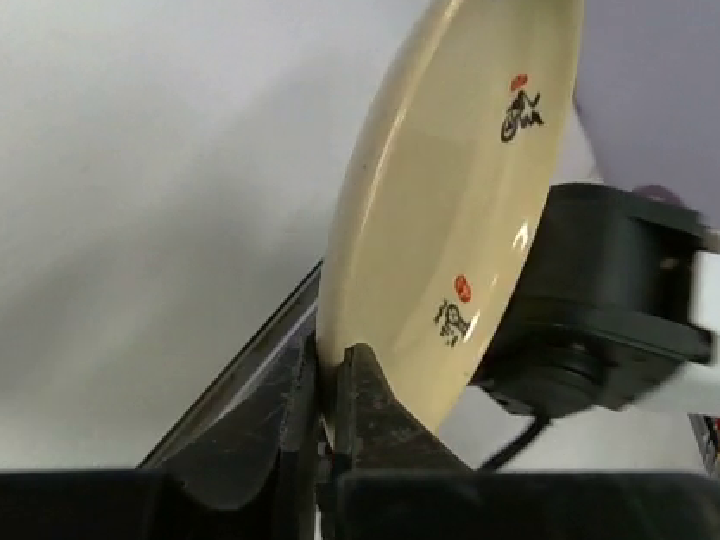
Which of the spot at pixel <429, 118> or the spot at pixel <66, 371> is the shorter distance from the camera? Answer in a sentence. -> The spot at pixel <429, 118> is the nearer one.
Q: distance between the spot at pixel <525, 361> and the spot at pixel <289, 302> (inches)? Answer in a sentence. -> I get 4.6 inches.
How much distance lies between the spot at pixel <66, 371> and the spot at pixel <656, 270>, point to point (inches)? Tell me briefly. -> 8.6 inches
